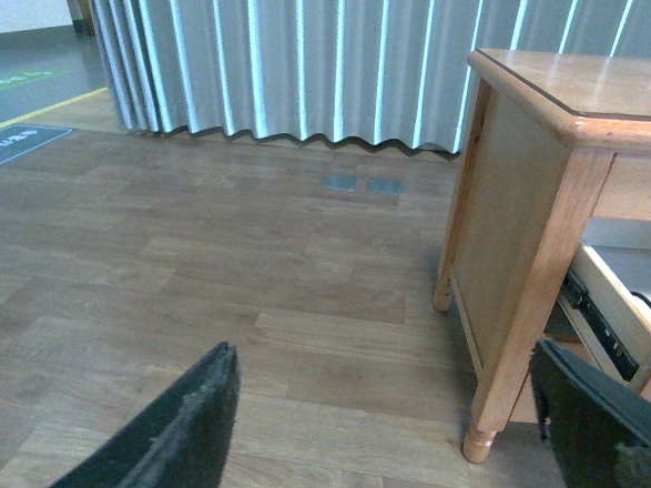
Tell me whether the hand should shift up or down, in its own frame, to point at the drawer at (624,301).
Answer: down
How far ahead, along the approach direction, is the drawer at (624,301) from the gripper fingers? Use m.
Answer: 0.24 m
